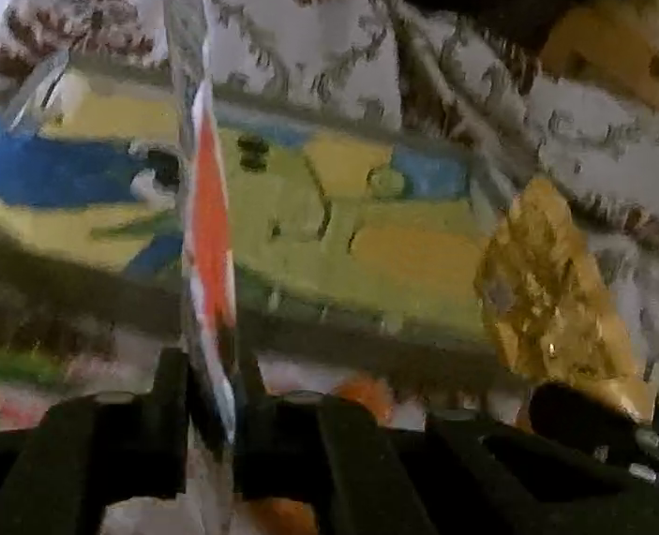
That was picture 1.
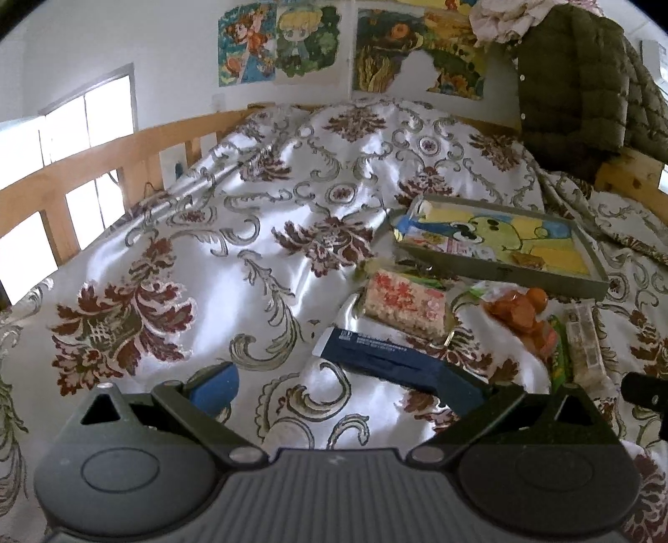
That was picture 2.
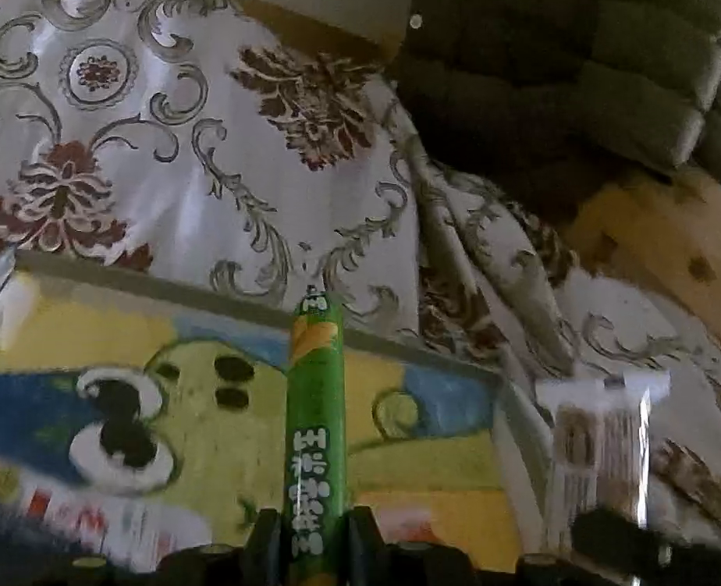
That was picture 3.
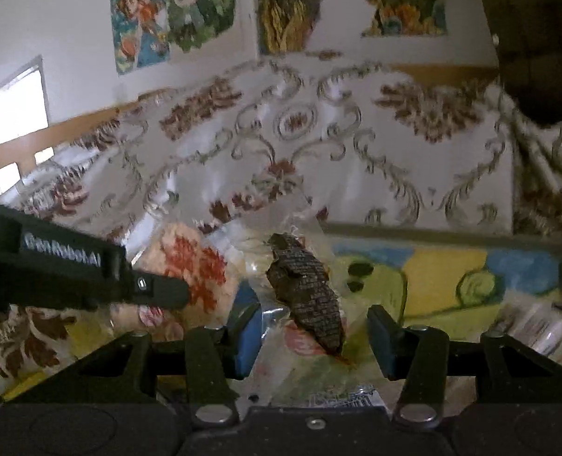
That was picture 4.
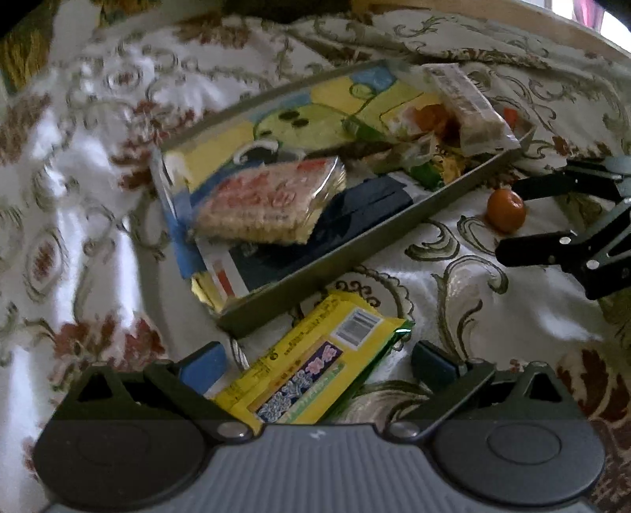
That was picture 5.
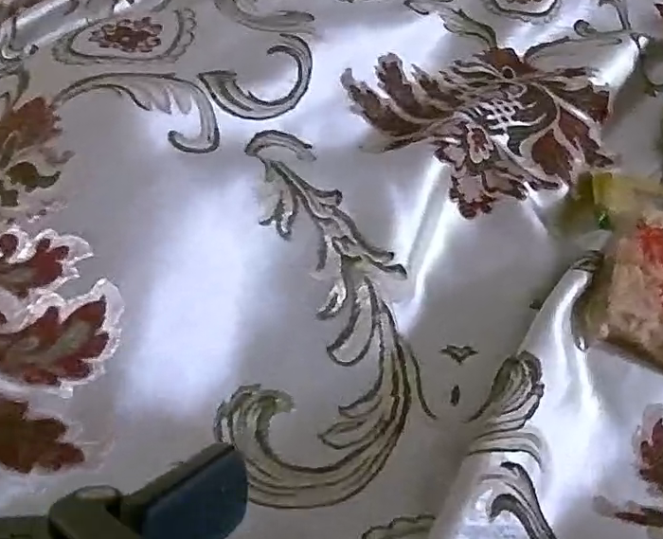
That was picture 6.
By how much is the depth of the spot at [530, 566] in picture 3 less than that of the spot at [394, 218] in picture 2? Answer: 0.501 m
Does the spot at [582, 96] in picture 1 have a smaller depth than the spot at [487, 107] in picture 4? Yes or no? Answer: no
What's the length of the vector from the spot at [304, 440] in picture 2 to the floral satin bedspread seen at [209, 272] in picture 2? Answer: 0.200 m
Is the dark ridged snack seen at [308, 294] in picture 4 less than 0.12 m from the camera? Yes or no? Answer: no
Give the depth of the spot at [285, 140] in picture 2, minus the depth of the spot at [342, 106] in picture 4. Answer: 0.203 m
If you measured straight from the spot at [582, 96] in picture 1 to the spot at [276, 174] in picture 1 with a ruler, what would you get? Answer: 0.345 m
